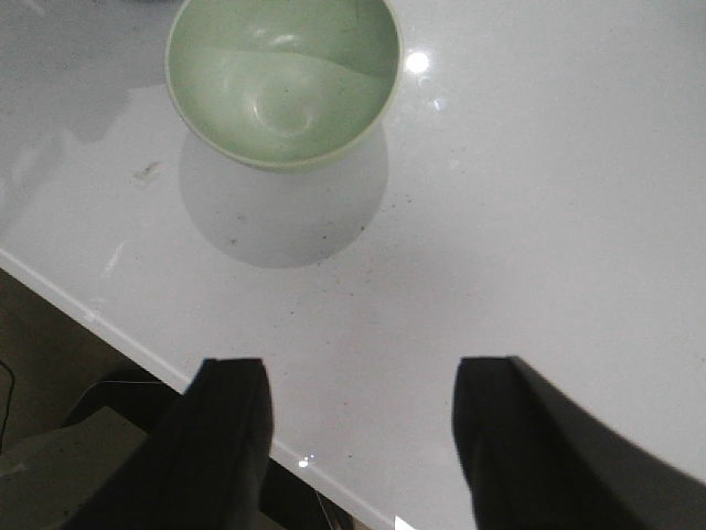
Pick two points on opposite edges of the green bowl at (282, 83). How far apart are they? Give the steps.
Real size ≈ 12.4 cm
Edge pixels: (168, 85), (394, 85)
Size in pixels = 394 - 168 = 226 px
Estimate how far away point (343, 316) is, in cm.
33.5
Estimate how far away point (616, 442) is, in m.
0.081
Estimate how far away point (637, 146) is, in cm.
35.6
